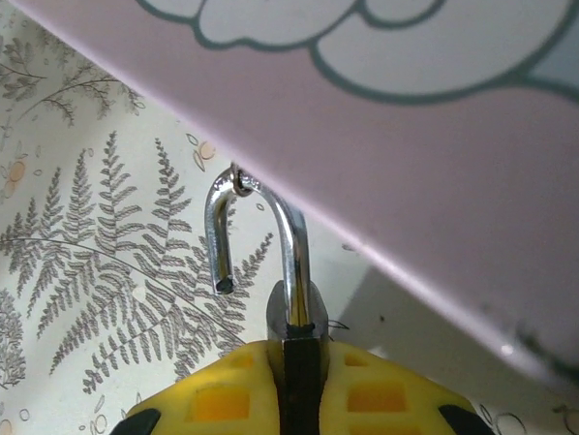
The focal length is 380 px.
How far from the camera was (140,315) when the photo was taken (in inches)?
5.35

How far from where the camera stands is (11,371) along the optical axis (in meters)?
0.16

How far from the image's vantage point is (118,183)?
158mm

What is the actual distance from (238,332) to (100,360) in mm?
62

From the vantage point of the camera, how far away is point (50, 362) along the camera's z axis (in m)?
0.15

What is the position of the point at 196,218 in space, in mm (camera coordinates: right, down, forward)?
(-33, 0, 134)

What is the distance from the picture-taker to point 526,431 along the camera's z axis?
0.08 meters

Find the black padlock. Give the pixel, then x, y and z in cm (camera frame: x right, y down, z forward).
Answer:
(293,314), at (0.1, 2.1, 8.1)

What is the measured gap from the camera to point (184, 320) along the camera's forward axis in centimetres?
12.7

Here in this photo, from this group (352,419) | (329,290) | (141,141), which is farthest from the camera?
(141,141)

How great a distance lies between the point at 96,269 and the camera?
0.499ft

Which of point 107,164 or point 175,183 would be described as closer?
point 175,183

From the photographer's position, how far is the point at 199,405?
0.236 feet

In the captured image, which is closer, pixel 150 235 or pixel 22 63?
pixel 150 235

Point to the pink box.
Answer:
[446, 164]

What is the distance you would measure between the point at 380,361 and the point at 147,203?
107mm

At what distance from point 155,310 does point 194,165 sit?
54 mm

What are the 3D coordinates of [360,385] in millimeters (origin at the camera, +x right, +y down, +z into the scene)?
(13, 32, 71)

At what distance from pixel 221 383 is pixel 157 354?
66 millimetres
